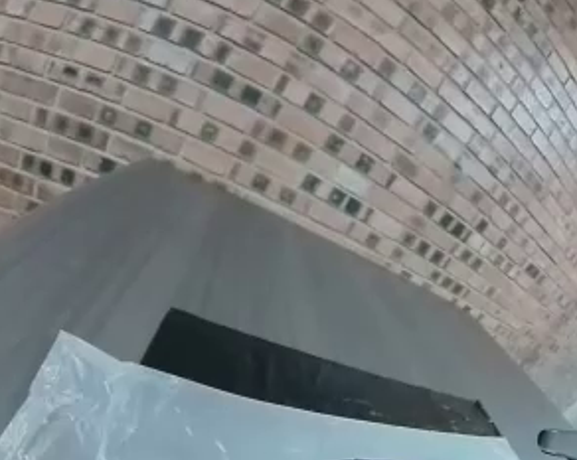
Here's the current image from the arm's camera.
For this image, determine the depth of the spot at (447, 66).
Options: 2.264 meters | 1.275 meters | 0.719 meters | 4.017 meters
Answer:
0.719 meters
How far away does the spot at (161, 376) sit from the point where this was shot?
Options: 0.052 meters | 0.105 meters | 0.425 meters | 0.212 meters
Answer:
0.212 meters
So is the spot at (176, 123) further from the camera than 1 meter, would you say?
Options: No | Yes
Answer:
No
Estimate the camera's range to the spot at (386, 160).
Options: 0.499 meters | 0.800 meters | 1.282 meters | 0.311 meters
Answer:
0.800 meters
